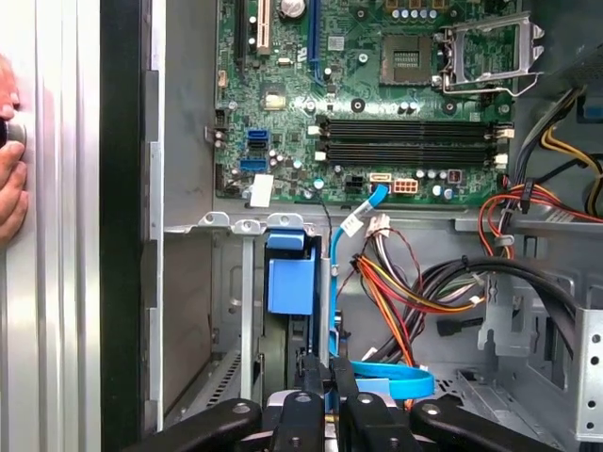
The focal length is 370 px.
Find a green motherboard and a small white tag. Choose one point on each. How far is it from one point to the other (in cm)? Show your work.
Green motherboard: at (332, 105), depth ≈ 30.8 cm
Small white tag: at (262, 181), depth ≈ 26.0 cm
Gap across the image ≈ 8.7 cm
Depth gap = 30.8 - 26.0 = 4.8 cm
Distance = sqrt(gap across the image^2 + depth gap^2) = sqrt(8.7^2 + 4.8^2) = 9.9 cm
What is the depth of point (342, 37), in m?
0.306
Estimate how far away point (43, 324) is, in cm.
35.6
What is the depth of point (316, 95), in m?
0.310
